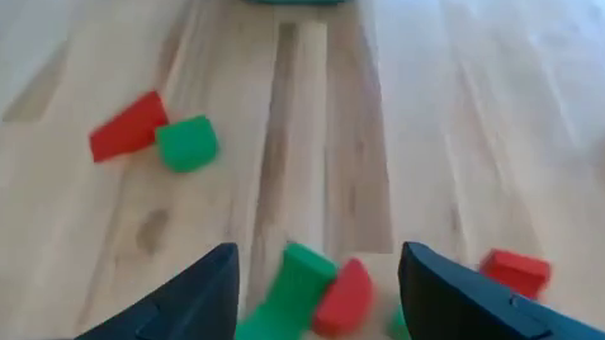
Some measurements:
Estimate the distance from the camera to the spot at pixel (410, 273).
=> About 9.6 cm.
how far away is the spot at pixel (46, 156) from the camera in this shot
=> Roughly 29.7 cm.
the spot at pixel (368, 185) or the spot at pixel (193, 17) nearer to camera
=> The spot at pixel (368, 185) is in front.
